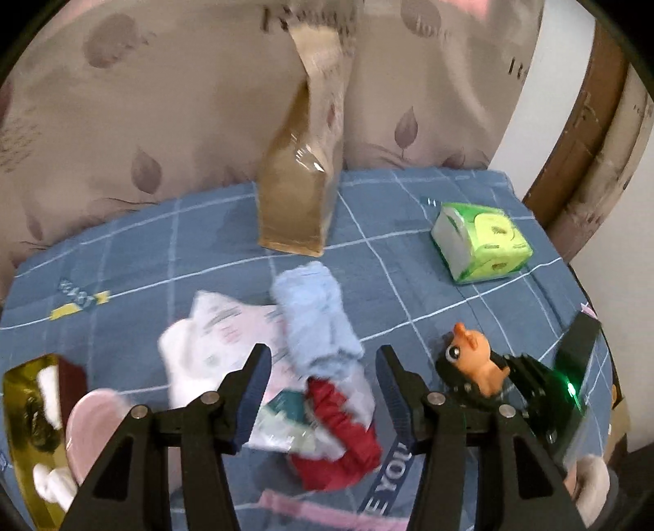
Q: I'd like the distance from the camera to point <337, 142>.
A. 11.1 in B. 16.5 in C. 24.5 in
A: A
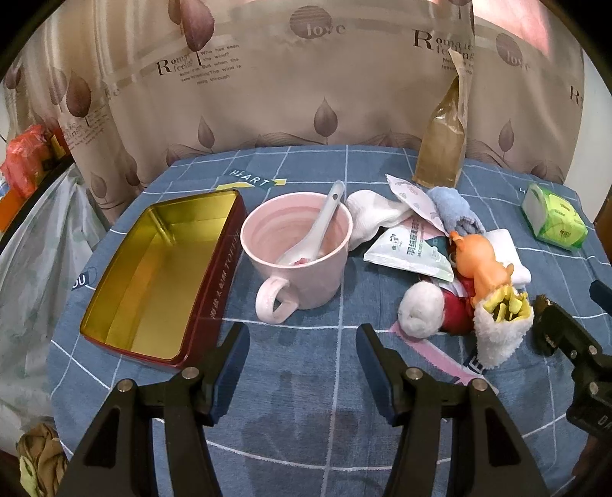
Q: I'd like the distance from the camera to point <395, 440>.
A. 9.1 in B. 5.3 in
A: B
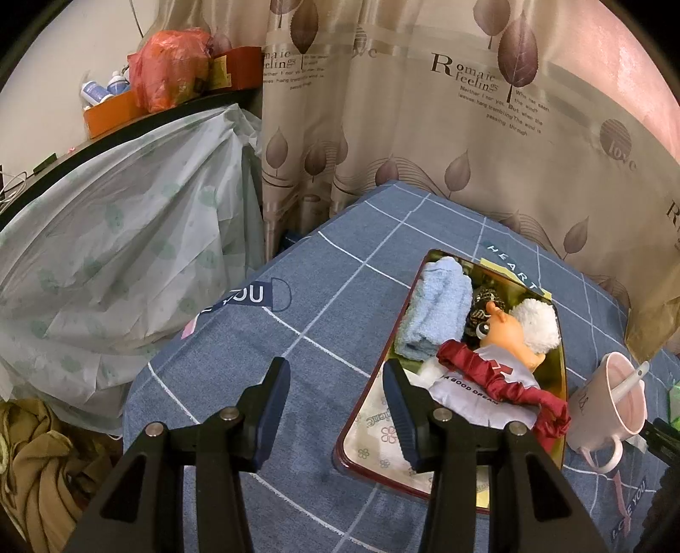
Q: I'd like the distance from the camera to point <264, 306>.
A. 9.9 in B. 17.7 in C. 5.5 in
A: A
